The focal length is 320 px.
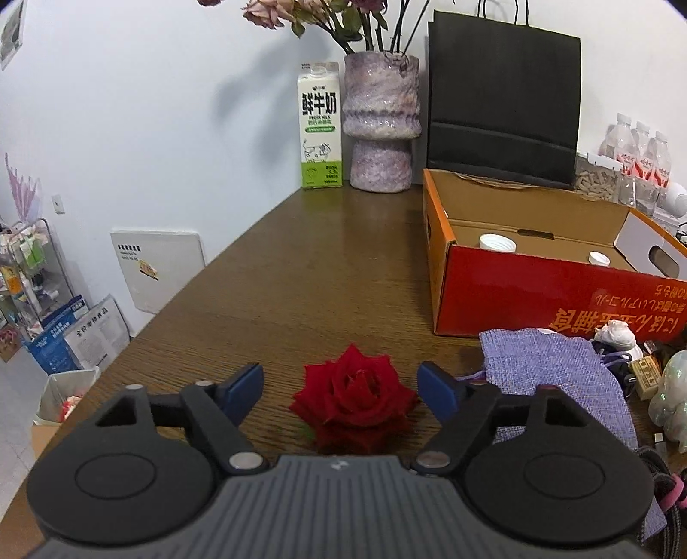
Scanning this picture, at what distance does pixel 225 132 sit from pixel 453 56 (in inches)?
20.38

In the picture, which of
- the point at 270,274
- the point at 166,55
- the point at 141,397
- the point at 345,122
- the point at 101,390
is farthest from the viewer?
the point at 166,55

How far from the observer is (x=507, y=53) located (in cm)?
35.3

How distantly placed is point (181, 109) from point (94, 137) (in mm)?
426

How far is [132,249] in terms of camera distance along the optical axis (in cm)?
91.6

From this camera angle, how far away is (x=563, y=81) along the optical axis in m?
0.34

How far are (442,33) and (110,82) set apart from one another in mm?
910

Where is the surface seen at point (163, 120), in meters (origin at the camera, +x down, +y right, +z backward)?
(-0.437, -0.463, -0.661)

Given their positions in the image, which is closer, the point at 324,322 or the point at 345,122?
the point at 324,322

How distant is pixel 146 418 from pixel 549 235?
1.563ft

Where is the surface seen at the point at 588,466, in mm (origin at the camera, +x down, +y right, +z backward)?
(38, 52, -44)

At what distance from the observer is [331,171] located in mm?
551

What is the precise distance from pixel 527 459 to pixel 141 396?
104mm

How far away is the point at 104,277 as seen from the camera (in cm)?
106.1

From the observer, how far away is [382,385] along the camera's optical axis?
0.488 feet

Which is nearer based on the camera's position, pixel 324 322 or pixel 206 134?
pixel 324 322

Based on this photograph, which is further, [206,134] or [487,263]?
[206,134]

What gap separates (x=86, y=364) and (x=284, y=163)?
1103 millimetres

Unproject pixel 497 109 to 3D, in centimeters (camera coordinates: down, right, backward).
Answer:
(-28.3, 24.9, -40.6)

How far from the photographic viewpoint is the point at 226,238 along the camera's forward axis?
807 mm

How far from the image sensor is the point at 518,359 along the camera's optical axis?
0.16m

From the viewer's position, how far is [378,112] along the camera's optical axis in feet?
1.46

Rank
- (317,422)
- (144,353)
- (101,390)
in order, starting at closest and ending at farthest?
(317,422), (101,390), (144,353)
